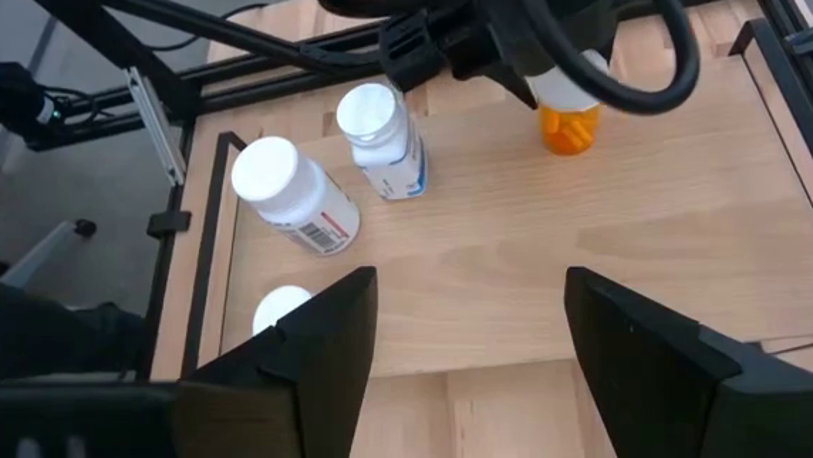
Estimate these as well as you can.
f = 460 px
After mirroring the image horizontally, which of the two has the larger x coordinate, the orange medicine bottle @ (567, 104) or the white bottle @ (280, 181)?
the white bottle

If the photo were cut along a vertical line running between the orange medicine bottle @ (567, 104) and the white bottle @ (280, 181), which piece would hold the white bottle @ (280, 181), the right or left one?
left

